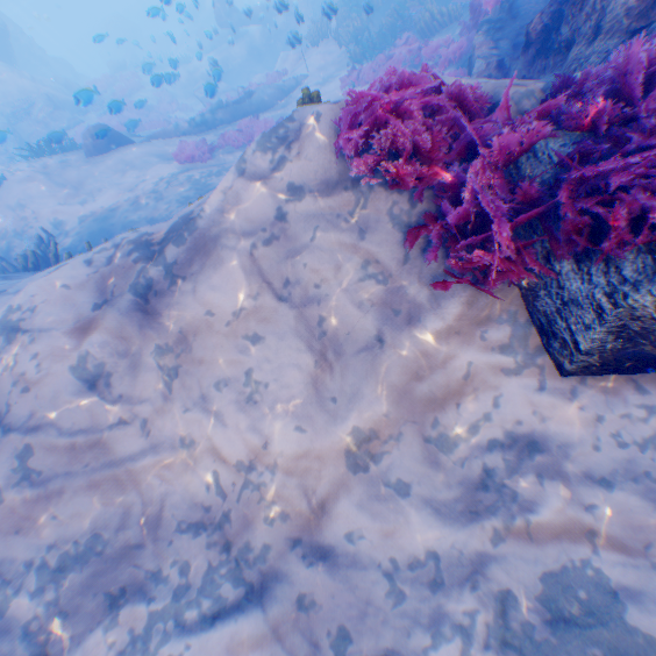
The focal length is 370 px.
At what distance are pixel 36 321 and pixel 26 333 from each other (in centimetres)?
18

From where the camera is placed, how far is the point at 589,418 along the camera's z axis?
352cm

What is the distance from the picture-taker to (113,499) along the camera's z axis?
155 inches

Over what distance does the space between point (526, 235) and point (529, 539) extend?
2745mm

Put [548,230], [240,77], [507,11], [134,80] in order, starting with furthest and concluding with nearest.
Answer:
1. [240,77]
2. [134,80]
3. [507,11]
4. [548,230]

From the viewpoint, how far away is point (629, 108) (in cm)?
311

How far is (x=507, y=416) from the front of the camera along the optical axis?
3.59 m

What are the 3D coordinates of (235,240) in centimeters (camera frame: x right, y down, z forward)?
(-109, -103, 428)

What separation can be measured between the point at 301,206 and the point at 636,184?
116 inches

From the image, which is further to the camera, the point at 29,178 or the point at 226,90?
the point at 226,90

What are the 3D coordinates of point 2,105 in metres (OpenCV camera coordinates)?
(-20.02, -13.73, 21.76)

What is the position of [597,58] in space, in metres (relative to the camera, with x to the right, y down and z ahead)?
(3.26, -3.28, 4.54)

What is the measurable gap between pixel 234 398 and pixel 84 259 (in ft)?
9.99

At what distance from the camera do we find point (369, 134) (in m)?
3.69

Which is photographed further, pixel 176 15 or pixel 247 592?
pixel 176 15

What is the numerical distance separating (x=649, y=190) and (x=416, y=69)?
11.8 m

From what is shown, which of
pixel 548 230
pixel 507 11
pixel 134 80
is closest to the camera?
pixel 548 230

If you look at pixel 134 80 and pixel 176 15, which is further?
pixel 176 15

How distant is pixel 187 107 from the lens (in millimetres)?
24458

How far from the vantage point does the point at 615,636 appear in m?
2.89

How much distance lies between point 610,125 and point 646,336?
73.0 inches

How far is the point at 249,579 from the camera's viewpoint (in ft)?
11.8

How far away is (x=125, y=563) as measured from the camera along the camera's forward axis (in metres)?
3.75
